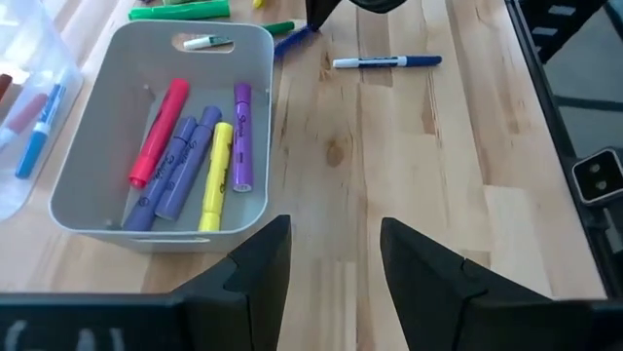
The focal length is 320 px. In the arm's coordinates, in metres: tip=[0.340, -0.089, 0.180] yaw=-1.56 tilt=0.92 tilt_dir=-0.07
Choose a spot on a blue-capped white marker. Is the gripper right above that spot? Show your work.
Blue-capped white marker: pixel (42, 128)
Going straight down, the gripper lands at: (304, 317)
Error right in the image: about -0.257 m
Error up in the image: about 0.159 m
Image right, in the arm's axes = (cos(yaw), sin(yaw)) = (cos(-1.56), sin(-1.56)) = (0.011, -1.000)
Image up, in the arm's axes = (-sin(yaw), cos(yaw)) = (1.000, 0.011)
Move = error right * image right + error up * image up = -0.257 * (0.011, -1.000) + 0.159 * (1.000, 0.011) = (0.156, 0.259) m
Target = tip + move = (0.340, -0.089) + (0.156, 0.259) = (0.496, 0.170) m
Distance to move = sqrt(0.156^2 + 0.259^2) = 0.302 m
Lined up (within 0.02 m)? 0.302 >= 0.02, so no
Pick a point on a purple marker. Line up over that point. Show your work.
Purple marker: pixel (169, 208)
Going straight down, the gripper lands at: (304, 317)
Error right in the image: about -0.120 m
Error up in the image: about 0.082 m
Image right, in the arm's axes = (cos(yaw), sin(yaw)) = (cos(-1.56), sin(-1.56)) = (0.011, -1.000)
Image up, in the arm's axes = (-sin(yaw), cos(yaw)) = (1.000, 0.011)
Move = error right * image right + error up * image up = -0.120 * (0.011, -1.000) + 0.082 * (1.000, 0.011) = (0.081, 0.121) m
Target = tip + move = (0.340, -0.089) + (0.081, 0.121) = (0.421, 0.032) m
Distance to move = sqrt(0.081^2 + 0.121^2) = 0.146 m
Lined up to begin with (within 0.02 m)? 0.146 >= 0.02, so no
